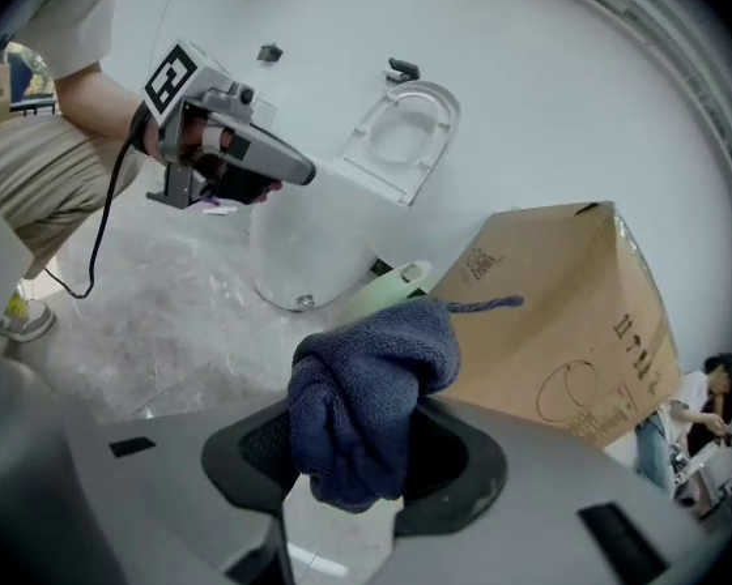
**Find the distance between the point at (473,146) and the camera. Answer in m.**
The point at (473,146) lies at roughly 0.777 metres from the camera.

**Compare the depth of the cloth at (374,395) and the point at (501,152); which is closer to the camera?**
The nearer to the camera, of the cloth at (374,395) and the point at (501,152), is the cloth at (374,395).

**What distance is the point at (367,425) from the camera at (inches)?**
In this image, the depth of the point at (367,425) is roughly 2.6 inches.

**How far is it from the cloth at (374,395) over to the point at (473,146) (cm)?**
The actual distance between the cloth at (374,395) and the point at (473,146) is close to 116.1 centimetres.

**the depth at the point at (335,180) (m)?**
The camera is separated from the point at (335,180) by 0.355 metres.

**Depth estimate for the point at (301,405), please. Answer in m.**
Along the camera's viewing axis, the point at (301,405) is 0.069 metres out.

